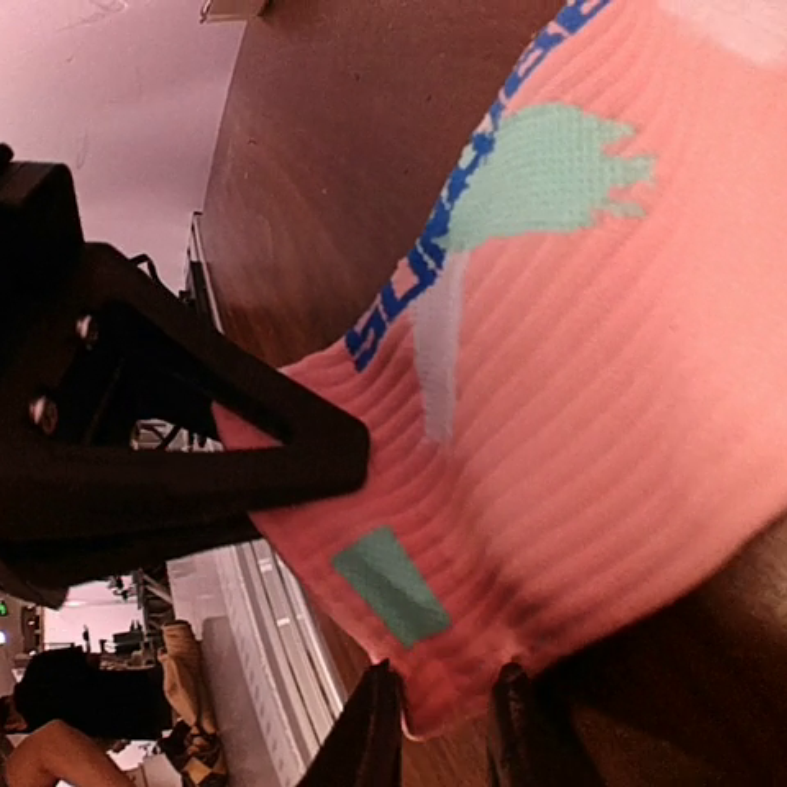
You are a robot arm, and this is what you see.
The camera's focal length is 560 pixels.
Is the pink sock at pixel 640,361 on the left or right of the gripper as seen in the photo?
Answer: I'd say right.
